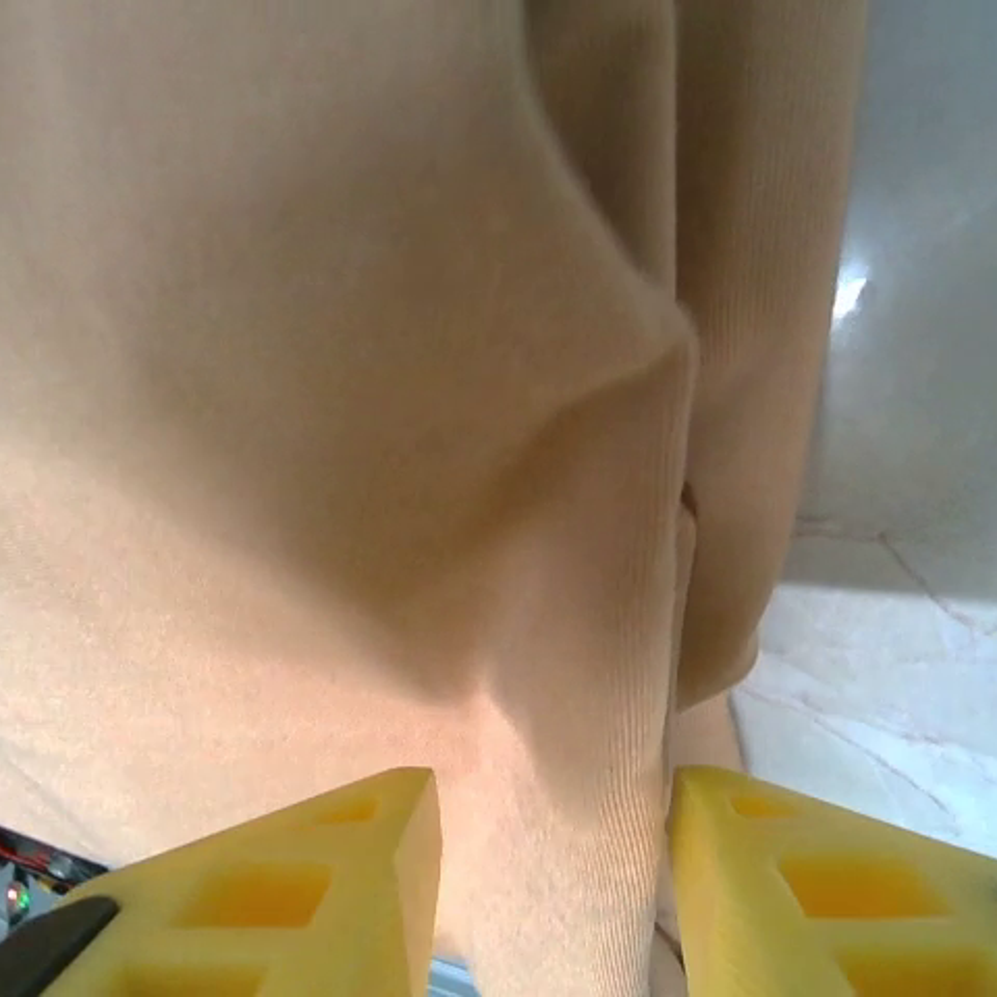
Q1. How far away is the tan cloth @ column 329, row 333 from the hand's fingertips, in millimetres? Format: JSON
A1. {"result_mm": 62}

